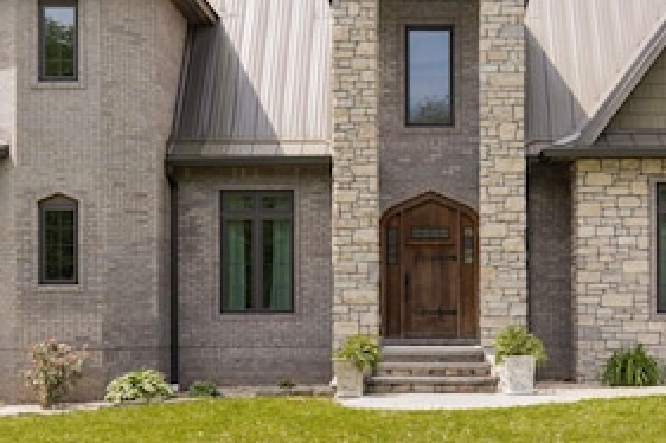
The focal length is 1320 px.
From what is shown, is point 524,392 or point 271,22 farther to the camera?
point 271,22

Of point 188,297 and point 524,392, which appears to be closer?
point 524,392

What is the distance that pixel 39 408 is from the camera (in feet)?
59.8

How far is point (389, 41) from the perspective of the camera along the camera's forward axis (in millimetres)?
20126

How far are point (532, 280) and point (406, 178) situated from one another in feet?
8.06

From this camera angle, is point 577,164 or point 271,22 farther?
point 271,22

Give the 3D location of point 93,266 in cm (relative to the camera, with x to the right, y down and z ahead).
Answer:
(-334, 62, 1898)

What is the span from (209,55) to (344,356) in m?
6.41

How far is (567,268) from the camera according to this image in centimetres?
1975

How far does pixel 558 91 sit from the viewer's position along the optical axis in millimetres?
20653

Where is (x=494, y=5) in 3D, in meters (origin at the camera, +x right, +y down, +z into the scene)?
(2.28, -3.06, 18.48)

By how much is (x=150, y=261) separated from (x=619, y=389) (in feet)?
22.8

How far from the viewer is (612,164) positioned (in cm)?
1863

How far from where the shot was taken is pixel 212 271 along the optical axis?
20.4 metres

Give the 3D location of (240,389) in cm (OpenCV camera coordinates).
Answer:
(-134, 247, 1982)

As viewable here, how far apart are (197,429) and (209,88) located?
8.12 meters

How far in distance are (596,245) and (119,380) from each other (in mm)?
6853

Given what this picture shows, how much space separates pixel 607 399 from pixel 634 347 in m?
3.21

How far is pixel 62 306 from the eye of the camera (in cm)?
1905

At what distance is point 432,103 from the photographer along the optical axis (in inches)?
796

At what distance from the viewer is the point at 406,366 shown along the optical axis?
18.5 meters
